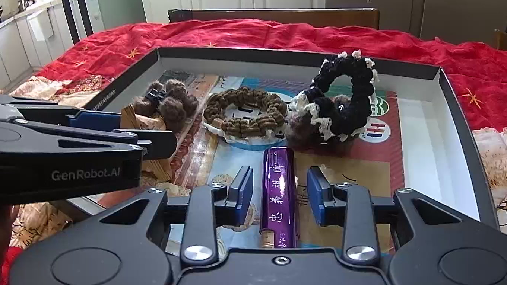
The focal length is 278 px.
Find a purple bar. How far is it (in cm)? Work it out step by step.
Pixel: (280, 191)
Edges: (262, 197), (295, 196)
Size in pixels = sqrt((295 - 262)**2 + (197 - 196)**2) = 33 px
True size ~ 2.0 cm
Distance from the camera = focal length * true size / size in pixels = 278 * 2.0 / 33 = 16.8 cm
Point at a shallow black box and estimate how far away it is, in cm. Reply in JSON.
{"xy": [460, 126], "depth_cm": 17.7}
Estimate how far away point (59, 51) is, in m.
2.065
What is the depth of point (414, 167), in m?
0.184
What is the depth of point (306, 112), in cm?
18.1
